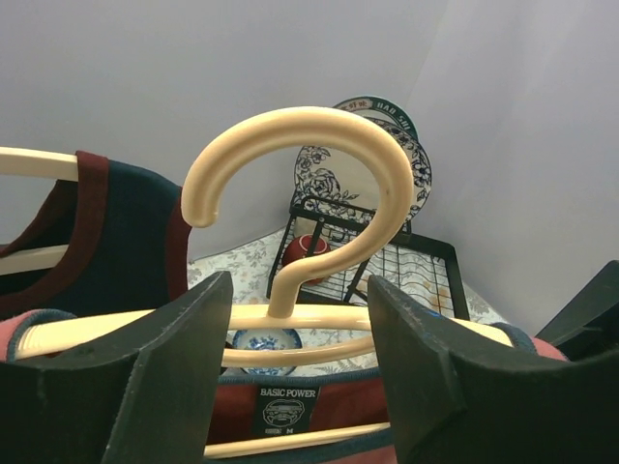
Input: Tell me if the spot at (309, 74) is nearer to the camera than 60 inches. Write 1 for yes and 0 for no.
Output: 1
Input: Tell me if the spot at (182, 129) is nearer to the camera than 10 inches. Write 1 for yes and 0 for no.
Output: 0
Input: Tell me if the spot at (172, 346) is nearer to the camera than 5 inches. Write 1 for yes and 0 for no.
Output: 1
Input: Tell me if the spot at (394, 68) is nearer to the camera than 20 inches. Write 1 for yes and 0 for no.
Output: 0
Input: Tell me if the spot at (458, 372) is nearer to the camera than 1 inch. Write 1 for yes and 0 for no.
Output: 0
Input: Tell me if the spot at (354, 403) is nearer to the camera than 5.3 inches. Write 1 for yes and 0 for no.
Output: 0
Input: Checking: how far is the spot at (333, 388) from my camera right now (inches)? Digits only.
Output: 8.8
